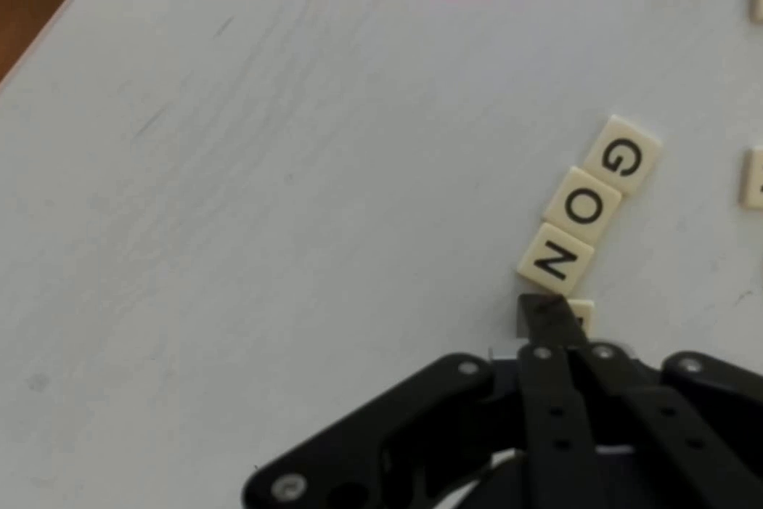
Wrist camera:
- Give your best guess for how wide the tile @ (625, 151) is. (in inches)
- Close to 0.8 in.
